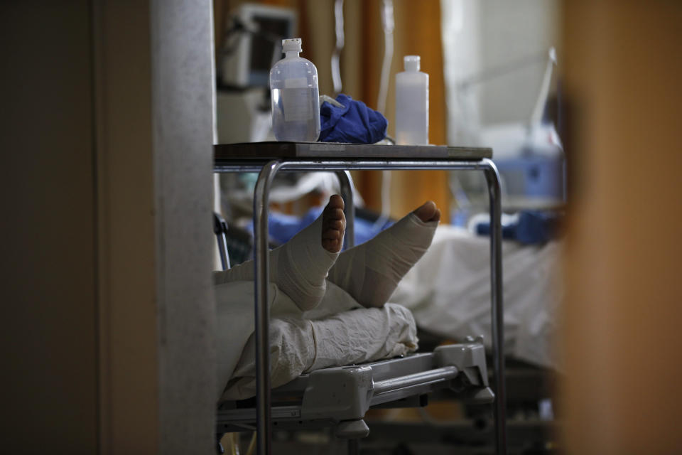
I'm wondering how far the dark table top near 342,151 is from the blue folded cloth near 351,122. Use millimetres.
155 millimetres

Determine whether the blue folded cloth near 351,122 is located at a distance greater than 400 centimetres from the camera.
No

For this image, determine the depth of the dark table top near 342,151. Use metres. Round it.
Around 2.13 metres.

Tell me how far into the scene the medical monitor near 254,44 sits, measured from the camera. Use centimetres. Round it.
Close to 443 centimetres.

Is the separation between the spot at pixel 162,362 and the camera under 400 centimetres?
Yes

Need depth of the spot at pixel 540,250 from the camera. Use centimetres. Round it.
Around 348 centimetres.

